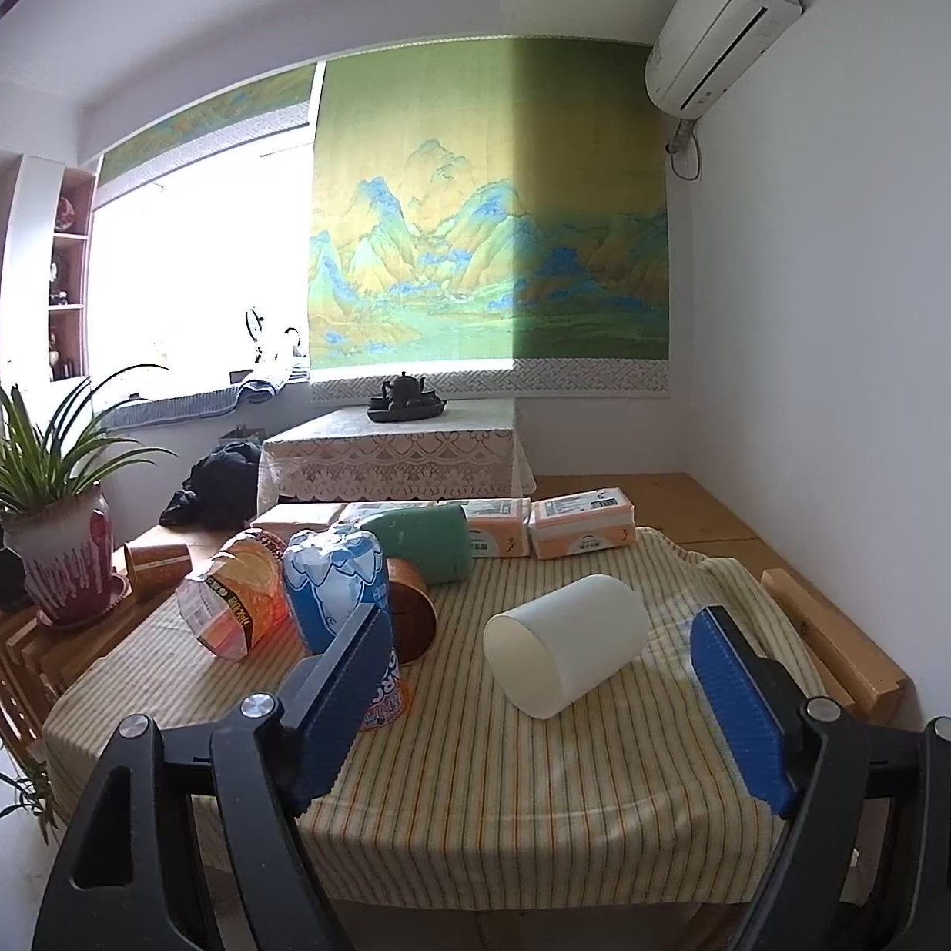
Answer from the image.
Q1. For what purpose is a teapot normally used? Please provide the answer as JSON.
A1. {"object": "teapot", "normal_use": "brewing and serving tea"}

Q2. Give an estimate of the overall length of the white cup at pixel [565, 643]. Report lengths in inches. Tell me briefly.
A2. Probably 4.5 inches.

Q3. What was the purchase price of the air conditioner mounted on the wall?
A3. The purchase price of the air conditioner cannot be determined from the photo.

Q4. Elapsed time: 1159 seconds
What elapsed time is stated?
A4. The stated elapsed time is 1159 seconds.

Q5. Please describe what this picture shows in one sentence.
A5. A gripper with blue pads is positioned over a table with a striped cloth holding several cylindrical containers and packages, in a room with a potted plant, a bright window and a landscape-patterned blind.

